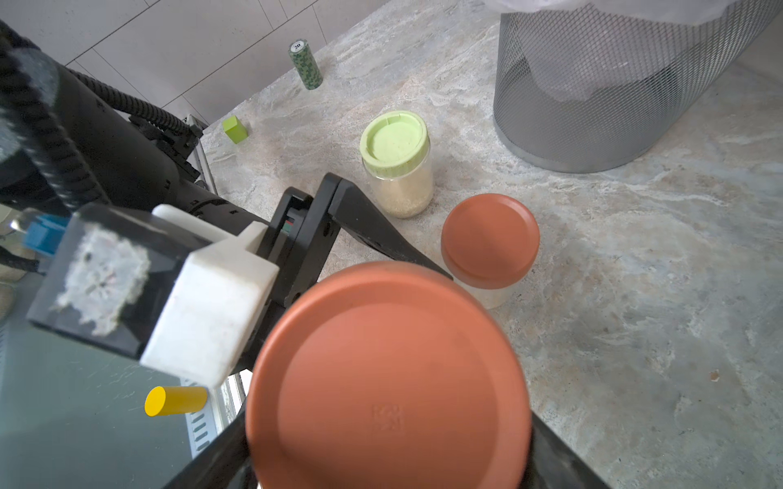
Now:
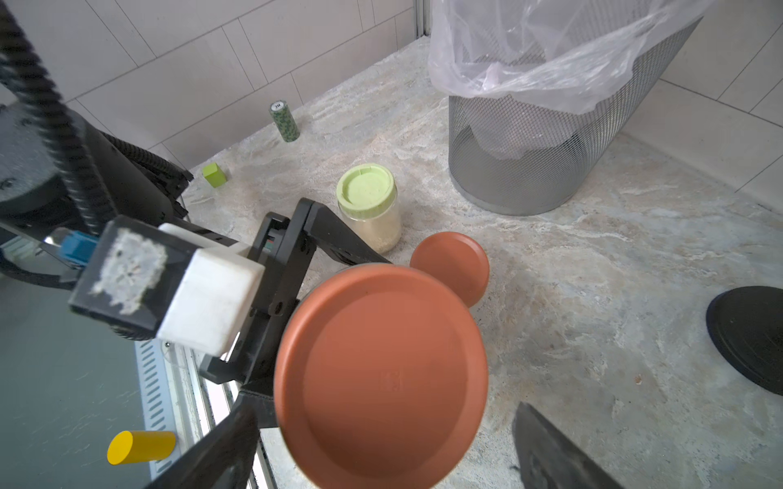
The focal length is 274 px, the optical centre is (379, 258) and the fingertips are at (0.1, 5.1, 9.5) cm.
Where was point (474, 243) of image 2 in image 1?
[521, 207]
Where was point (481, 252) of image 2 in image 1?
[529, 218]
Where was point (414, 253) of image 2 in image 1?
[448, 218]
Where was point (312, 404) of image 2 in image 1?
[289, 441]
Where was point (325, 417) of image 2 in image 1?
[305, 456]
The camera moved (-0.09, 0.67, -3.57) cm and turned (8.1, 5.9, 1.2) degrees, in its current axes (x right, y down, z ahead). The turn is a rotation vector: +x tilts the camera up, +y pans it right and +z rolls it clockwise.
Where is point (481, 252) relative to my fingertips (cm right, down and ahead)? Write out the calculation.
Match in image 1: (529, 218)
Lens distortion: small, but non-square pixels can throw off triangulation
Estimated depth ≈ 29.3 cm
Right of the camera = (x − centre x) × depth / focal length = (481 − 379) × 29.3 / 274 = 10.9 cm
Down from the camera = (y − centre y) × depth / focal length = (252 − 258) × 29.3 / 274 = -0.6 cm
From the fingertips = (right, down, depth) − fingertips = (10.9, -0.6, 29.3) − (0.1, 5.1, 9.5) = (10.8, -5.7, 19.8) cm
Between the fingers? no
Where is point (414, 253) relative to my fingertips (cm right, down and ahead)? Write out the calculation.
Match in image 1: (448, 218)
Lens distortion: small
With the camera's turn undone = (448, 218) rotated by (-8.1, -5.9, -1.2) degrees = (418, 256)
Shift in x = 418 − 414 = 4 px, too small to triangulate
Estimated depth ≈ 30.7 cm
Right of the camera = (x − centre x) × depth / focal length = (414 − 379) × 30.7 / 274 = 3.9 cm
Down from the camera = (y − centre y) × depth / focal length = (253 − 258) × 30.7 / 274 = -0.6 cm
From the fingertips = (right, down, depth) − fingertips = (3.9, -0.6, 30.7) − (0.1, 5.1, 9.5) = (3.8, -5.7, 21.2) cm
Between the fingers? no
